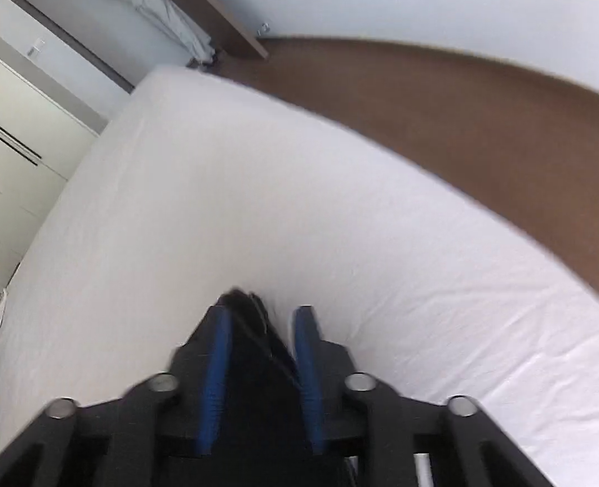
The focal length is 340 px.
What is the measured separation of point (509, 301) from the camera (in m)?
0.108

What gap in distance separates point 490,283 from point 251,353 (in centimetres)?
11.3

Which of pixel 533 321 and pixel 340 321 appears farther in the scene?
pixel 340 321

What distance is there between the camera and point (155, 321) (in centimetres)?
23.6

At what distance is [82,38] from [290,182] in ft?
11.032

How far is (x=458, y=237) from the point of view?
5.24 inches

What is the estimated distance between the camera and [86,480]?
0.050 metres

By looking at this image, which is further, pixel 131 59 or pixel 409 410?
pixel 131 59

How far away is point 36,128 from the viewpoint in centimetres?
188.6

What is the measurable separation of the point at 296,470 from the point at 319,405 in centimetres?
6.7

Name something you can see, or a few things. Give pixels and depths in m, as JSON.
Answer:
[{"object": "jeans", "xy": [249, 316], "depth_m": 0.176}]

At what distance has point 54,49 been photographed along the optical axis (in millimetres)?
1965

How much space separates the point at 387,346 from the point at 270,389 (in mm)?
56

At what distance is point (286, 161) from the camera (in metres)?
0.238

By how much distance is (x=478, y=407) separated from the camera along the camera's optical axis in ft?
0.223

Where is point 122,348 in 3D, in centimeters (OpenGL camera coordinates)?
(-14.4, -8.8, -24.7)

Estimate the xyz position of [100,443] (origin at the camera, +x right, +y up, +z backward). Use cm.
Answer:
(-4.3, -4.5, -5.7)

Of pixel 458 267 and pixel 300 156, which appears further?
pixel 300 156
